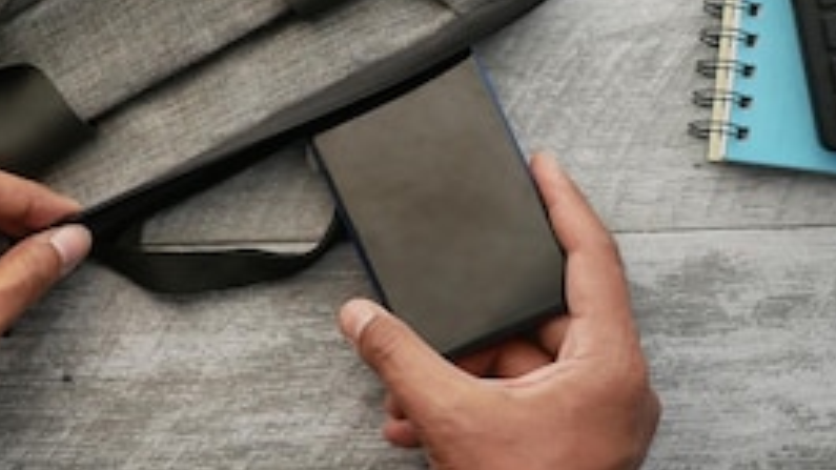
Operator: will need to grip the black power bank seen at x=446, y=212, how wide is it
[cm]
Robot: ~7.7 cm
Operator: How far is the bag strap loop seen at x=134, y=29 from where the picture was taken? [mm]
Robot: ~810 mm
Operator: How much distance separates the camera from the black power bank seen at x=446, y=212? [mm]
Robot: ~811 mm
